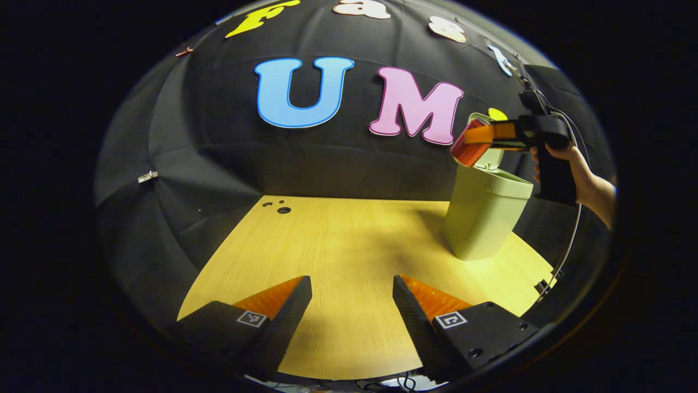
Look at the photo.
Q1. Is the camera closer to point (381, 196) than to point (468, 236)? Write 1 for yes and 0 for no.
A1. 0

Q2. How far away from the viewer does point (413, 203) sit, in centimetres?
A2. That's 78.2 cm.

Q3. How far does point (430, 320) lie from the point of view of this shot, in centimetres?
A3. 7.4 cm from the camera.

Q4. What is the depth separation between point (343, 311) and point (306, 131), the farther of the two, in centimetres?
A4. by 27.5 cm

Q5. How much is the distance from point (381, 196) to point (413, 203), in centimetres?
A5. The distance is about 16.6 cm.

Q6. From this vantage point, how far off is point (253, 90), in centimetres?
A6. 42.4 cm from the camera.

